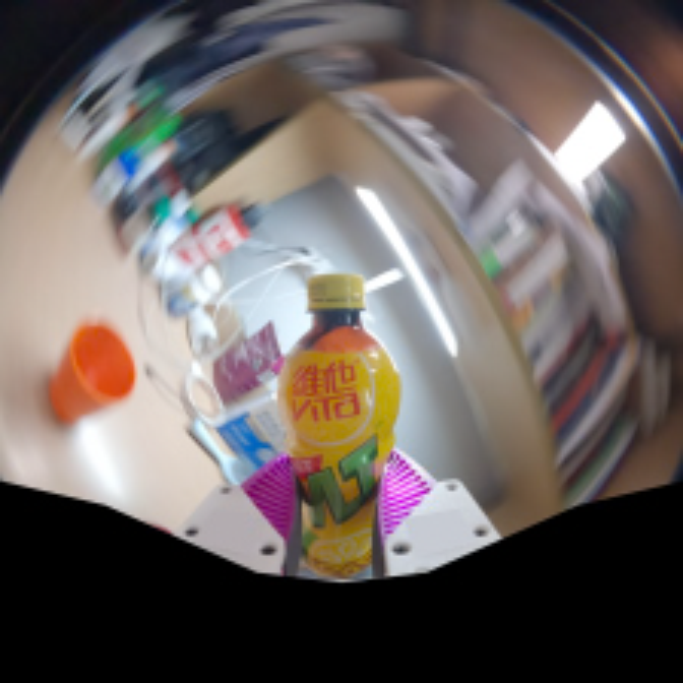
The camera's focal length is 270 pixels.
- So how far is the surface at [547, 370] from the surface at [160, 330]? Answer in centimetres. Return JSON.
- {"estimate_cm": 63.9}
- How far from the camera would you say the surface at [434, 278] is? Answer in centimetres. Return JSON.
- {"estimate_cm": 37.6}
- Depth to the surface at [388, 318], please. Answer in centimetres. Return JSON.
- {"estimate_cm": 67.9}
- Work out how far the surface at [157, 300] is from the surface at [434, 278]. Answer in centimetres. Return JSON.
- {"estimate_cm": 47.5}
